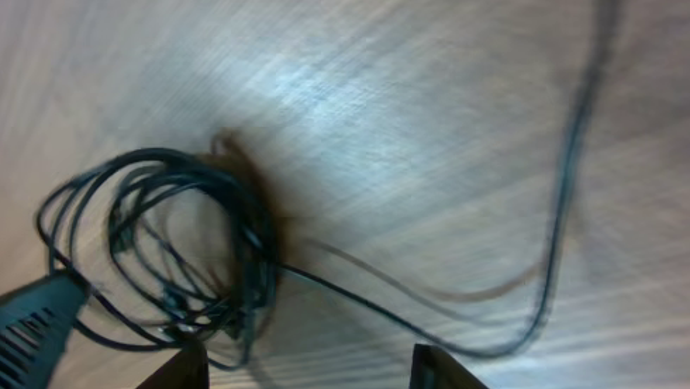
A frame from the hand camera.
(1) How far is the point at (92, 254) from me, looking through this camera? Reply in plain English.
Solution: The estimated depth of the point at (92, 254) from the camera is 35.4 centimetres.
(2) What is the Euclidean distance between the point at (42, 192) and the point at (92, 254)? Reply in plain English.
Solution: The direct distance between the point at (42, 192) and the point at (92, 254) works out to 7.0 centimetres.
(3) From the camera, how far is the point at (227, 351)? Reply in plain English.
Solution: Seen from the camera, the point at (227, 351) lies at a depth of 30.2 centimetres.
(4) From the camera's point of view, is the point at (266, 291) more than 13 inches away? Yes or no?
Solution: no
